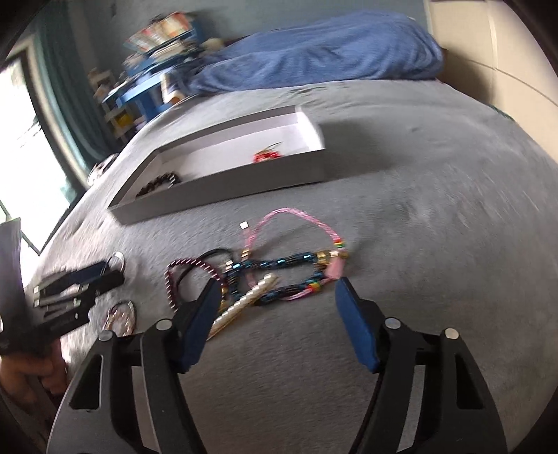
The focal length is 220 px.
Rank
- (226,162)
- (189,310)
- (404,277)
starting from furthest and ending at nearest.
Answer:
(226,162) > (404,277) > (189,310)

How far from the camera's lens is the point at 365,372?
3.63 inches

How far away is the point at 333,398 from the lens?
0.087 meters

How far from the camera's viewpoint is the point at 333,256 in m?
0.149

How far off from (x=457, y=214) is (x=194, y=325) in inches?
8.70

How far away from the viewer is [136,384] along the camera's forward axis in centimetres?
10.3

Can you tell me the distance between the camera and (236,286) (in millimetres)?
154

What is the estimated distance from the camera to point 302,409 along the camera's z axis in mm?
86

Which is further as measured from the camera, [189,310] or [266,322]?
[266,322]

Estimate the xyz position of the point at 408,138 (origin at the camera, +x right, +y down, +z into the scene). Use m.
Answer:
(0.199, -0.137, 0.258)

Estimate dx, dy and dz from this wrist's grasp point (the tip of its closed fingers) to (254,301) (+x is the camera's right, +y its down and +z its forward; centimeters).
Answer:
(-1.6, 1.2, 1.0)

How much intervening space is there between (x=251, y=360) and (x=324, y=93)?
62.1cm

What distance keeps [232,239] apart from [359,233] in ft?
0.360

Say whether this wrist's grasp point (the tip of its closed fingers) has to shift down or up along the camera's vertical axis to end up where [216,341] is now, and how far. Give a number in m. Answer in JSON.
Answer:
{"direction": "down", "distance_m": 0.038}

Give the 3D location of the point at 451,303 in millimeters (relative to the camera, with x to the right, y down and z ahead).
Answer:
(117, 49, 101)

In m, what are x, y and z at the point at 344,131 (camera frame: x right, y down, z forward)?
(0.108, -0.154, 0.304)

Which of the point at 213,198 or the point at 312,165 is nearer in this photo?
the point at 312,165

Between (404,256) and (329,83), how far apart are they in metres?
0.741

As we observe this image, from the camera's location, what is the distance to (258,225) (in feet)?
0.639

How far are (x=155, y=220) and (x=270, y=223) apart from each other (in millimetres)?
158

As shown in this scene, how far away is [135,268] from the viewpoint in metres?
0.192

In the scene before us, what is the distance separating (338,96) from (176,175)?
450 millimetres

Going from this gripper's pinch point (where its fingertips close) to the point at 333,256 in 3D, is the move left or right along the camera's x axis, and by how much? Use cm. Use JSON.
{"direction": "right", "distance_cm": 4.0}

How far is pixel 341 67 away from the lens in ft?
2.242

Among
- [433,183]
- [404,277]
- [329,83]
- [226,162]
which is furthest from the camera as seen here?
[329,83]

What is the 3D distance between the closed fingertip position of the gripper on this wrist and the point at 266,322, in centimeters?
2.5

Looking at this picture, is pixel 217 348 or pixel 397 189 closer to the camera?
pixel 217 348
